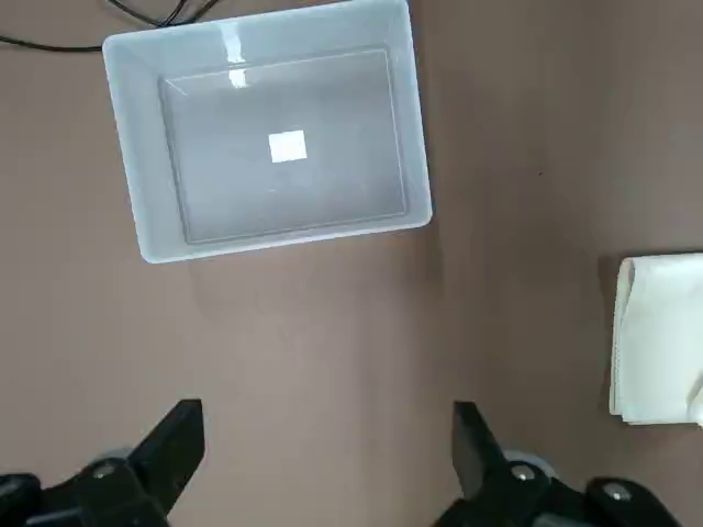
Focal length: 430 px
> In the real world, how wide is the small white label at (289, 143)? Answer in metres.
0.046 m
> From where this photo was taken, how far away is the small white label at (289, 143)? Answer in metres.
0.553 m
